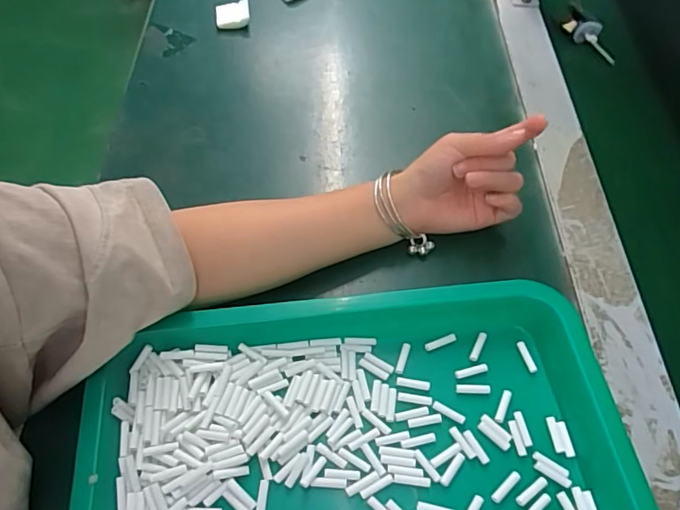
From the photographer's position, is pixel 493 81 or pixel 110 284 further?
pixel 493 81

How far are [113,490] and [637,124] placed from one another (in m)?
0.59

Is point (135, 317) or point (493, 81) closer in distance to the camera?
point (135, 317)

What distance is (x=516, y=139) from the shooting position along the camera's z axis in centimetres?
39.9

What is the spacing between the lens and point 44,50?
1.74 meters

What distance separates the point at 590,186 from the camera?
474 mm

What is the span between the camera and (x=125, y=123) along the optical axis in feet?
1.65

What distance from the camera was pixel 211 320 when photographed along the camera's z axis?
357 millimetres

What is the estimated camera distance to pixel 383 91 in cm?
54.2

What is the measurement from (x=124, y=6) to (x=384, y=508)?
77.34 inches

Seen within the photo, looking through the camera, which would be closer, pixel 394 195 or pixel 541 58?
pixel 394 195

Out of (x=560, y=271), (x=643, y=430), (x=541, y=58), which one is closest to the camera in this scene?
(x=643, y=430)

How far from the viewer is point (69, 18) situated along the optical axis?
1830 mm

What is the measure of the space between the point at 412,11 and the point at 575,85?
0.660 ft

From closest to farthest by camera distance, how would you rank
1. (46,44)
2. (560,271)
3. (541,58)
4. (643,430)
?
(643,430) → (560,271) → (541,58) → (46,44)

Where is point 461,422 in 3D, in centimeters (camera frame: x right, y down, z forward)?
(8.0, 11.1, 34.3)

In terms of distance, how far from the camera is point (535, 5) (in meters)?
0.64

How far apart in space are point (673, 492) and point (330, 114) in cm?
40.7

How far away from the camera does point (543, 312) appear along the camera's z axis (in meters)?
0.37

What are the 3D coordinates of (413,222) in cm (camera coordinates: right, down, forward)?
(5.7, -2.5, 41.5)

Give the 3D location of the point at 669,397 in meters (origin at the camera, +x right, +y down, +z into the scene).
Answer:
(0.227, 0.099, 0.365)

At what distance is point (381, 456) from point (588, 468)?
13.0 cm

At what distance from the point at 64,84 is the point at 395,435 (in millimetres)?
1744
